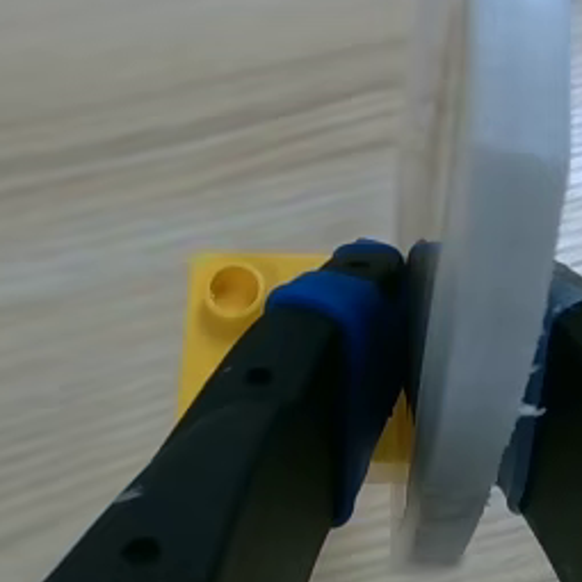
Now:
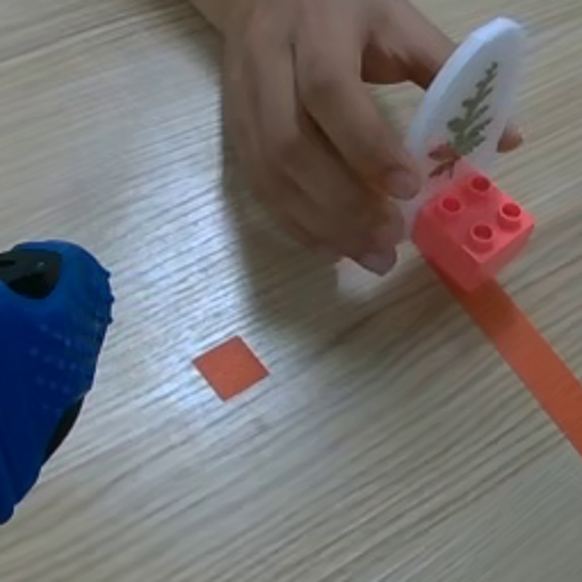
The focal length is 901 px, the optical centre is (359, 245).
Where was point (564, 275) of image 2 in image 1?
out of view
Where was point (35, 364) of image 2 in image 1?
on the gripper
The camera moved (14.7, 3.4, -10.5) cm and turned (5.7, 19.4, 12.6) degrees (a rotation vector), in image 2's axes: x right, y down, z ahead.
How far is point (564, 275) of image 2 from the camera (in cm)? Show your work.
In image 1: out of view, so can't triangulate
Estimated depth: about 37.0 cm
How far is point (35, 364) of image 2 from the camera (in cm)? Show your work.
In image 1: it moves with the camera, so can't triangulate
Estimated depth: about 9.9 cm
